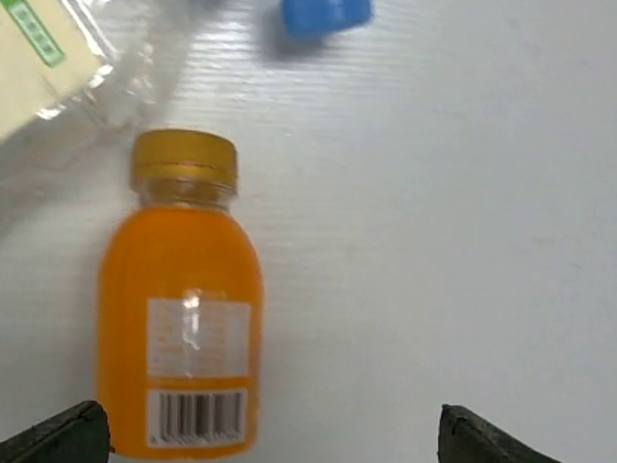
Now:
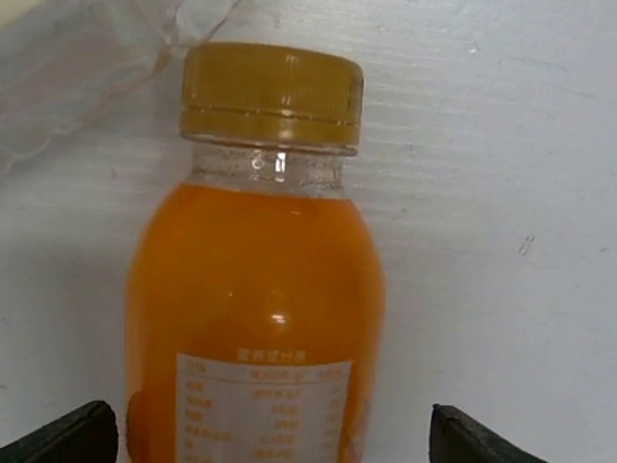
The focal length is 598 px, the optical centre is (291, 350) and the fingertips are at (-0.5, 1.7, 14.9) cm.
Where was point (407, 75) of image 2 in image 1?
[252, 151]
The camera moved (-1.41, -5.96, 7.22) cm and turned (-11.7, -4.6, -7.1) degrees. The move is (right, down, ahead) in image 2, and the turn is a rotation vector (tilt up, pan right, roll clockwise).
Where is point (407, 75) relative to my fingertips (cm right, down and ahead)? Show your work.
In image 1: (252, 151)
Lens distortion: small
Without the rotation = (252, 151) rotated by (11.7, 4.6, 7.1) degrees = (334, 3)
Disparity in x = 334 - 407 = -73 px
Pixels from centre = 334 - 291 = 43 px
Depth = (focal length * move right - pixels from centre * move ahead) / disparity = (598 * (-1.41) - 43 * 7.22) / (-73) = (-843.18 - 310.46) / (-73) = -1153.64 / (-73) = 15.8 cm
Right of the camera = (x - centre x) * depth / focal length = (407 - 291) * 15.8 / 598 = 3.1 cm
Down from the camera = (y - centre y) * depth / focal length = (75 - 350) * 15.8 / 598 = -7.3 cm
Offset = (right, down, depth) - fingertips = (3.1, -7.3, 15.8) - (-0.5, 1.7, 14.9) = (3.6, -9.0, 0.9) cm
Would closing now pinch that exact spot? no
